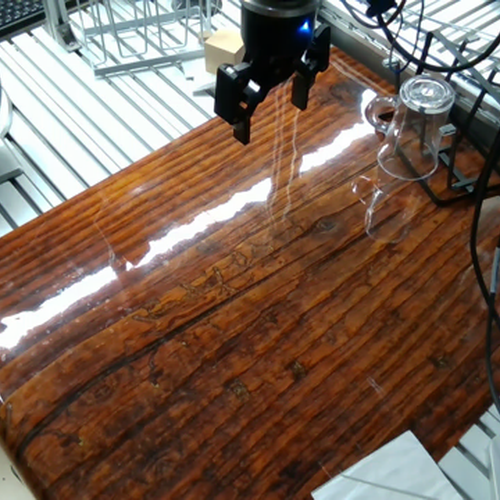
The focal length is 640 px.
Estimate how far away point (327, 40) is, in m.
0.697
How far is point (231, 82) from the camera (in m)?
0.637
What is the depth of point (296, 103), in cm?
76.1
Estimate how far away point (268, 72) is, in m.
0.660
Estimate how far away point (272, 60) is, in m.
0.657
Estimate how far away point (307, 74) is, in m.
0.705
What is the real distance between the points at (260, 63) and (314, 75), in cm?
9.9
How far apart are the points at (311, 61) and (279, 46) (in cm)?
11.5
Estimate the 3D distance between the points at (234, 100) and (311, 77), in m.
0.117
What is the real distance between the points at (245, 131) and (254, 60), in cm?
8.6
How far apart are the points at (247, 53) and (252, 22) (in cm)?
3.6
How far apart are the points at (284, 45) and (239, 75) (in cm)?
5.2
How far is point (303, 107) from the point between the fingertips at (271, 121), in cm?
4.4
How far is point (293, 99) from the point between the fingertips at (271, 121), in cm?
4.4
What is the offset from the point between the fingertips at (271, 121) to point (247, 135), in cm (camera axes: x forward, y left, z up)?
-3.3, 2.7, -2.2
